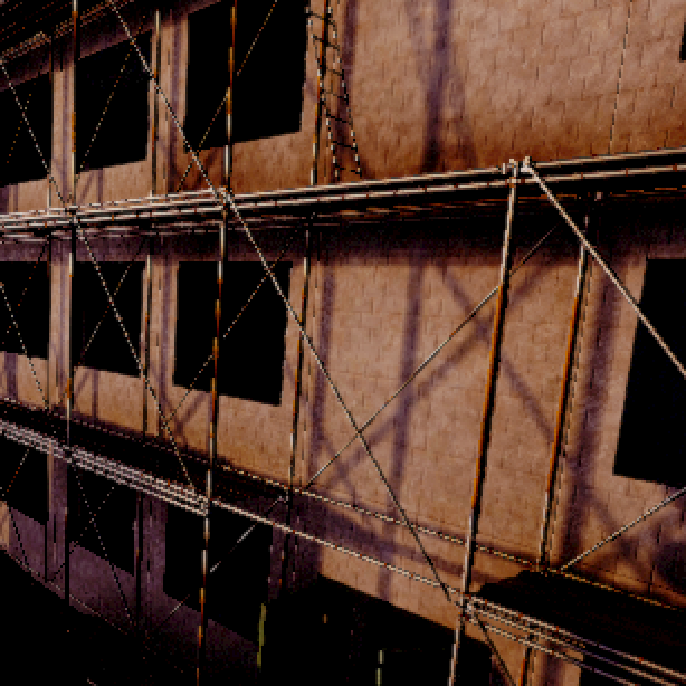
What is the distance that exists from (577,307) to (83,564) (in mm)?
12223

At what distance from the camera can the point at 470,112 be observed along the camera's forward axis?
9.00 m

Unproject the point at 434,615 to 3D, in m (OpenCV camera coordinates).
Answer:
(1.19, 3.55, 8.92)

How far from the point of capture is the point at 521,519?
8.22 meters

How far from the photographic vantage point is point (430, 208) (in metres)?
9.00

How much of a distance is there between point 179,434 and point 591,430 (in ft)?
24.7

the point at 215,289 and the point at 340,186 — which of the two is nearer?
the point at 340,186

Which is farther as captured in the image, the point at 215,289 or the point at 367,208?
the point at 215,289

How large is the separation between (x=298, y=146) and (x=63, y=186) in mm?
7238

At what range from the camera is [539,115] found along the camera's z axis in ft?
27.6

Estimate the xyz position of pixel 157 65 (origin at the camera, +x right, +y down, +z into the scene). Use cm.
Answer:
(-322, -464, 1296)

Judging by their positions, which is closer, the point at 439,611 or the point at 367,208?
the point at 439,611

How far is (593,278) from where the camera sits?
310 inches

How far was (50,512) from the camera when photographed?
1617cm

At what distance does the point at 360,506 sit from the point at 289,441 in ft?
5.46

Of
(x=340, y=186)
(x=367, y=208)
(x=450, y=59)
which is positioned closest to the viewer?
(x=340, y=186)

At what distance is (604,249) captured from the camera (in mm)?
7824

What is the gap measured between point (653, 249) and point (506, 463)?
8.94 ft

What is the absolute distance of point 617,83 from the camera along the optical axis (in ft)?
25.8

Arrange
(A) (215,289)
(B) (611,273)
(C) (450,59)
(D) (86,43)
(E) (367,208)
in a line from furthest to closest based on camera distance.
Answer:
1. (D) (86,43)
2. (A) (215,289)
3. (E) (367,208)
4. (C) (450,59)
5. (B) (611,273)

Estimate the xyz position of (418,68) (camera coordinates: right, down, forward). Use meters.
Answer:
(0.90, -3.29, 9.54)

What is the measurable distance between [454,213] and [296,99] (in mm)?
7357

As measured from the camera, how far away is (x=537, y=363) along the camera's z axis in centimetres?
823
